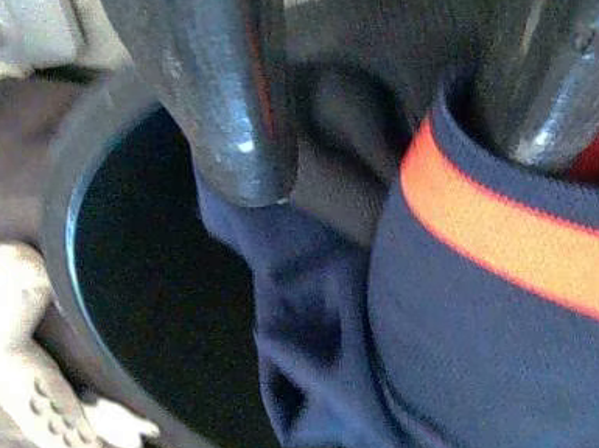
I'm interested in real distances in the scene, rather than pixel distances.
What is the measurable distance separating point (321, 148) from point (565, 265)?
5.1 centimetres

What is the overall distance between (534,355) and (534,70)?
2.15 inches

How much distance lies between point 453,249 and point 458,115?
0.83 inches

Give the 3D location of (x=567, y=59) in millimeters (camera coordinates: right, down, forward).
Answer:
(29, -18, 64)

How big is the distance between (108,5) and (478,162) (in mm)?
47

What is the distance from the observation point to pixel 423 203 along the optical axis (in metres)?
0.091

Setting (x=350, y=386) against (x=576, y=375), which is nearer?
(x=576, y=375)

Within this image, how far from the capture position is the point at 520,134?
7.5cm

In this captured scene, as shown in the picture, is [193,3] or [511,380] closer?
[193,3]

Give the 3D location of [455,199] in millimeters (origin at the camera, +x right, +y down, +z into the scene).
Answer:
(22, -3, 86)

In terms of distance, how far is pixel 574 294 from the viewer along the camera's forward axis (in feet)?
0.301

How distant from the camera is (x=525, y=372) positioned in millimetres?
107

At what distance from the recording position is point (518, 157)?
7.8 cm

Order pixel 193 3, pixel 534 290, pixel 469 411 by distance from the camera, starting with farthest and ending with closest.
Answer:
pixel 469 411, pixel 534 290, pixel 193 3

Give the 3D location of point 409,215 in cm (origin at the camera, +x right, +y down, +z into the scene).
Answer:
(1.7, -0.1, 9.4)

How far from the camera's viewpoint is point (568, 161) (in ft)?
0.253

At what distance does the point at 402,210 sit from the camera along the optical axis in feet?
0.311

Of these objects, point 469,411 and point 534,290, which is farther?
point 469,411

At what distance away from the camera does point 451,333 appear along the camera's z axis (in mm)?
109

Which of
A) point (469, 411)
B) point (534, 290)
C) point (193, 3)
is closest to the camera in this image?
point (193, 3)

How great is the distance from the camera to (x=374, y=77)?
11.2cm

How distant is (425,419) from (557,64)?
9.1 cm

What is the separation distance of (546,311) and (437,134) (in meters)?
0.036
